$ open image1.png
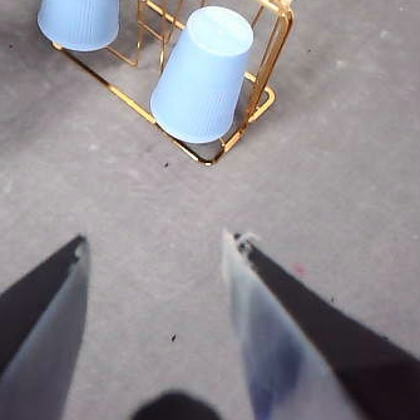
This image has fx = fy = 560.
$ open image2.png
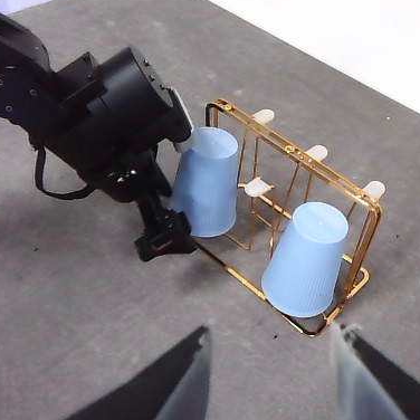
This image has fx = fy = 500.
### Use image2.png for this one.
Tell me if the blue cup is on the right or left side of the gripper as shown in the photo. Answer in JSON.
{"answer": "right"}

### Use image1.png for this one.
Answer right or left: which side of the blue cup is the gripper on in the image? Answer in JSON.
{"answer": "right"}

